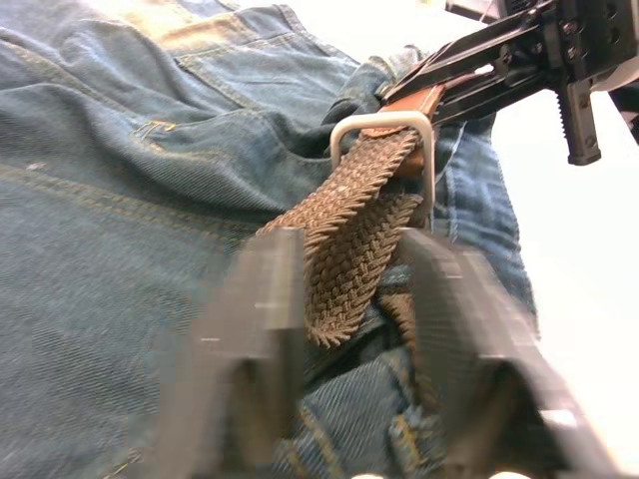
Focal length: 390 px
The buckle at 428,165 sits 16.2 centimeters from the camera.
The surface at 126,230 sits 17.1 centimeters from the camera.
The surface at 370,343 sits 15.2 centimeters from the camera.
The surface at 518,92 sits 17.8 centimeters from the camera.
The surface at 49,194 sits 17.4 centimeters from the camera.
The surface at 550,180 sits 32.8 centimeters from the camera.
